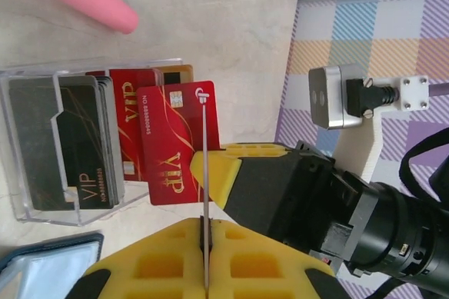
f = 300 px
Operator: How far in front of the end effector tip, along its axis, is the red VIP card seen at (167, 145)? Tell me briefly.
Robot: Something like 12 cm.
Operator: hmm, the red VIP card seen at (167, 145)... left of my hand or right? Tell me briefly.
Robot: Left for the red VIP card seen at (167, 145).
